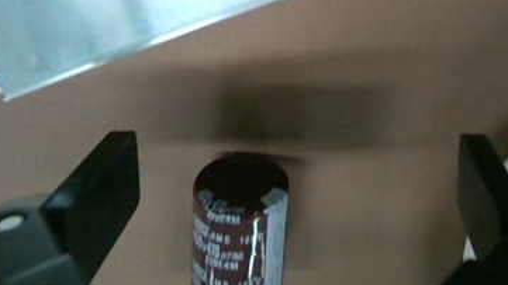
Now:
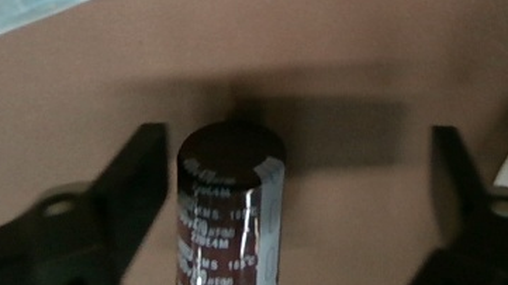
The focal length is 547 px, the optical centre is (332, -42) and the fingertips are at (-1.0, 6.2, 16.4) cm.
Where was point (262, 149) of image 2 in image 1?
[268, 181]
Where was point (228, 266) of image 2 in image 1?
out of view
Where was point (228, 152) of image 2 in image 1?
[238, 183]
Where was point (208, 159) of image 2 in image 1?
[221, 190]
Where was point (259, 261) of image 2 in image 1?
[265, 282]
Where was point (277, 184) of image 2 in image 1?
[282, 212]
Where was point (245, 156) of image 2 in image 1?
[253, 187]
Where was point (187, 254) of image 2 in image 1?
[201, 275]
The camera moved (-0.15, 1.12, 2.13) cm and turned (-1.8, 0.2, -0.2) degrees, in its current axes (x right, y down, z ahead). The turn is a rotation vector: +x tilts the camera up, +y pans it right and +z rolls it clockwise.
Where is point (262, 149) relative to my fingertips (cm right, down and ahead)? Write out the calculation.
In image 1: (268, 181)
Lens distortion: small, but the parallax is too slight for a reliable depth
Depth ≈ 15.2 cm
Right of the camera = (x - centre x) × depth / focal length = (262 - 332) × 15.2 / 547 = -1.9 cm
Down from the camera = (y - centre y) × depth / focal length = (149 - (-42)) × 15.2 / 547 = 5.3 cm
From the fingertips = (right, down, depth) - fingertips = (-1.9, 5.3, 15.2) - (-1.0, 6.2, 16.4) = (-0.9, -0.9, -1.2) cm
Between the fingers? yes
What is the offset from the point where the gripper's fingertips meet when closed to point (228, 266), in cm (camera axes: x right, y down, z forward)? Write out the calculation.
In image 1: out of view, so can't triangulate
Depth ≈ 14.5 cm
Right of the camera = (x - centre x) × depth / focal length = (228 - 332) × 14.5 / 547 = -2.8 cm
Down from the camera = (y - centre y) × depth / focal length = (266 - (-42)) × 14.5 / 547 = 8.2 cm
From the fingertips = (right, down, depth) - fingertips = (-2.8, 8.2, 14.5) - (-1.0, 6.2, 16.4) = (-1.8, 2.0, -1.9) cm
Between the fingers? no
